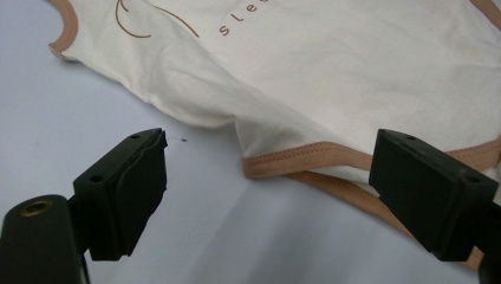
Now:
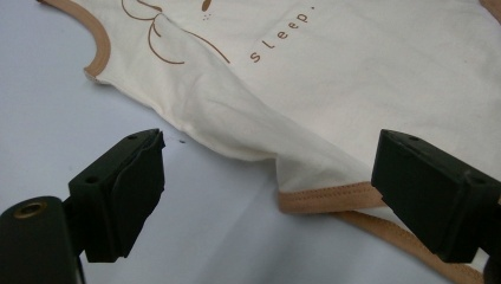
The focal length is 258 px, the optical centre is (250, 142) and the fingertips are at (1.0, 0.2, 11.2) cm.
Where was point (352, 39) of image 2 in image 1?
[321, 11]
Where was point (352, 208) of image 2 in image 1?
[310, 168]
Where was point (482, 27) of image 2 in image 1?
out of view
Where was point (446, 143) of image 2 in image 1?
[406, 107]
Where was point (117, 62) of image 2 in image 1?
[84, 37]
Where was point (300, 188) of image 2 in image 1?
[262, 152]
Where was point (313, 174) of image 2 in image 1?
[272, 136]
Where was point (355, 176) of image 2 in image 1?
[312, 137]
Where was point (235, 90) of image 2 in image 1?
[202, 61]
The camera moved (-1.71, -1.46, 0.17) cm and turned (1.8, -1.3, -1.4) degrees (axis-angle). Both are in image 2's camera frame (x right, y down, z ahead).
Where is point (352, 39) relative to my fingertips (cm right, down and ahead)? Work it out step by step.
In image 1: (321, 11)
Lens distortion: small
Corrected for the turn = (321, 11) rotated by (-1.8, 1.3, 1.4) degrees = (329, 22)
Shift in x = 329 − 352 = -23 px
Pixels from centre = 329 − 250 = 79 px
Depth = (focal length × move right − pixels from centre × move ahead) / shift = (258 × (-1.71) − 79 × 0.17) / (-23) = (-441.18 − 13.43) / (-23) = -454.61 / (-23) = 19.8 cm
Right of the camera = (x − centre x) × depth / focal length = (352 − 250) × 19.8 / 258 = 7.8 cm
Down from the camera = (y − centre y) × depth / focal length = (39 − 142) × 19.8 / 258 = -7.9 cm
From the fingertips = (right, down, depth) − fingertips = (7.8, -7.9, 19.8) − (1.0, 0.2, 11.2) = (6.8, -8.1, 8.6) cm
Between the fingers? no
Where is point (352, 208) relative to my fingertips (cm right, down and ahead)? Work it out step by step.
In image 1: (310, 168)
Lens distortion: small
Corrected for the turn = (310, 168) rotated by (-1.8, 1.3, 1.4) degrees = (316, 178)
Shift in x = 316 − 352 = -36 px
Pixels from centre = 316 − 250 = 66 px
Depth = (focal length × move right − pixels from centre × move ahead) / shift = (258 × (-1.71) − 66 × 0.17) / (-36) = (-441.18 − 11.22) / (-36) = -452.4 / (-36) = 12.6 cm
Right of the camera = (x − centre x) × depth / focal length = (352 − 250) × 12.6 / 258 = 5.0 cm
Down from the camera = (y − centre y) × depth / focal length = (208 − 142) × 12.6 / 258 = 3.2 cm
From the fingertips = (right, down, depth) − fingertips = (5.0, 3.2, 12.6) − (1.0, 0.2, 11.2) = (4.0, 3.0, 1.4) cm
Between the fingers? no
